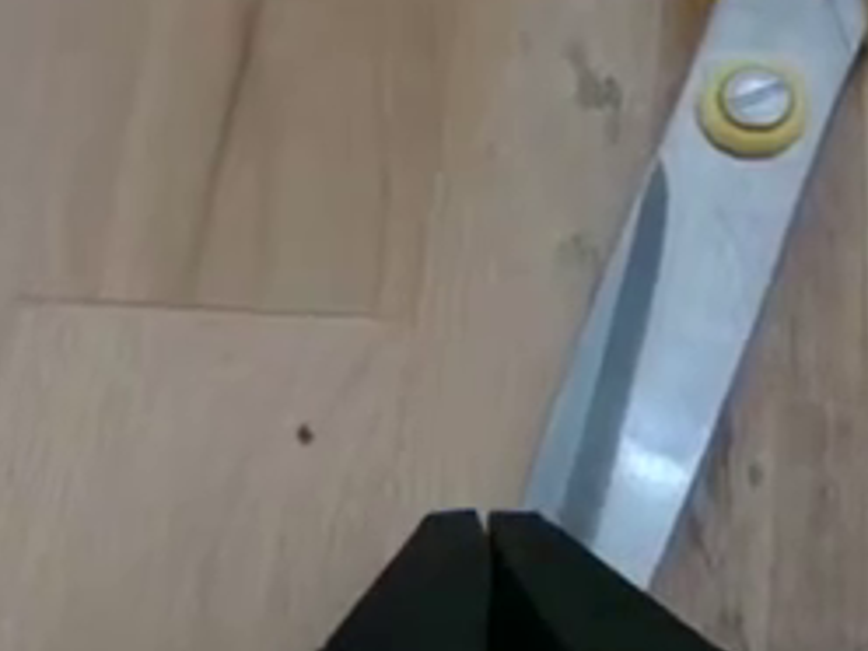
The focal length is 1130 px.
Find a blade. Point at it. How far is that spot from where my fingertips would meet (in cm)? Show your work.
Where the fingertips would meet: at (473, 549), depth ≈ 10.9 cm
Blade: at (670, 323), depth ≈ 11.1 cm
Forward = object depth - fingertip depth = 11.1 - 10.9 = 0.2 cm
Right of the fingertips ≈ 2.0 cm
Down from the fingertips ≈ -2.2 cm
Total distance = √(forward² + right² + down²) = √(0.2² + 2.0² + (-2.2)²) = 3.0 cm
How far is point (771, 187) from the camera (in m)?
0.11
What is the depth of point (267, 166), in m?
0.13
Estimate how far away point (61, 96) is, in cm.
13.8
